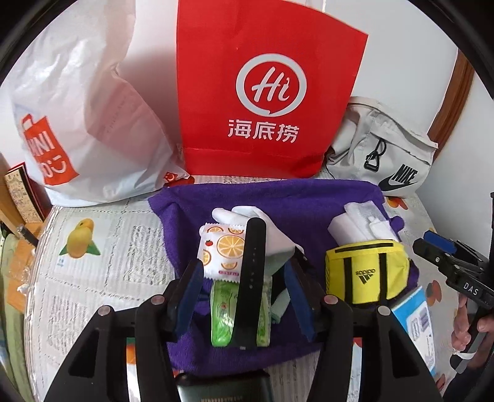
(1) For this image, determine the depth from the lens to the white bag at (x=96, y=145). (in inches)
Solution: 5.5
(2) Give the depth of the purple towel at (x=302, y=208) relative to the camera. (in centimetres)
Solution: 27.7
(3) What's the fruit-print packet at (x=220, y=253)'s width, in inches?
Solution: 1.7
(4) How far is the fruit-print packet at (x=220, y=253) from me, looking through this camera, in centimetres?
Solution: 17.4
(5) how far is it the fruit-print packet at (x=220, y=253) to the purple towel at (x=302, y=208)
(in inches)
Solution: 6.2
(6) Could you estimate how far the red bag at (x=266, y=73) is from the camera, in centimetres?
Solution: 17.0
